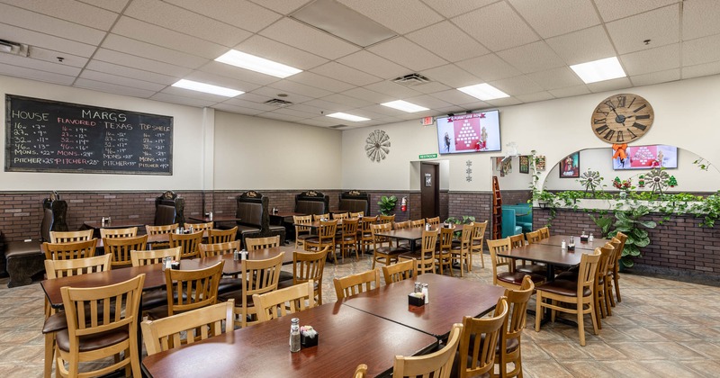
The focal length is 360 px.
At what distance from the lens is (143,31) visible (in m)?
4.15

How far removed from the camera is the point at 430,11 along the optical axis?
12.0 feet

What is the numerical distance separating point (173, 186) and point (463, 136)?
22.3ft

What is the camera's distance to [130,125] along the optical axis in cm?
730

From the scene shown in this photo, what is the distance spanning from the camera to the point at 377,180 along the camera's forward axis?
10586 mm

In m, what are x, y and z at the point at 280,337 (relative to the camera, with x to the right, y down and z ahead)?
(-0.42, 0.79, 1.89)

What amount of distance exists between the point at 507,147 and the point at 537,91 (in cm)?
154

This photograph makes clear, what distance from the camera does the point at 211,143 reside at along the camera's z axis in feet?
27.5

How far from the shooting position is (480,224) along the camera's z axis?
6.57 m

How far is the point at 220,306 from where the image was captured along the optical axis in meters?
2.04

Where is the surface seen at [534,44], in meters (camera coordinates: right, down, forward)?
(2.22, -1.84, 4.52)

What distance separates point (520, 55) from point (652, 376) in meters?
3.93

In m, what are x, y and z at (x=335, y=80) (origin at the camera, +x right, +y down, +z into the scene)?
(-0.43, -1.86, 6.10)

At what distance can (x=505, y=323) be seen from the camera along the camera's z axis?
7.06 feet

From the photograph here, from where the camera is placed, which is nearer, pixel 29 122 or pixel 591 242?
pixel 591 242

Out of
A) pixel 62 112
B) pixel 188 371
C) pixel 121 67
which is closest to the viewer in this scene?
pixel 188 371

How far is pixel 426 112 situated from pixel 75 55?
6757 mm

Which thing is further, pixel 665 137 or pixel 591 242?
pixel 665 137

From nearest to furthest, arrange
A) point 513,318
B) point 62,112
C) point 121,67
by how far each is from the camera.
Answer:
point 513,318 < point 121,67 < point 62,112

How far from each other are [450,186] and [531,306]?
4663 mm

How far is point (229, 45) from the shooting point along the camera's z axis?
4.56 metres

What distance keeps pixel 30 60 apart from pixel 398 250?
20.4ft

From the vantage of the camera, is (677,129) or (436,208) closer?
(677,129)
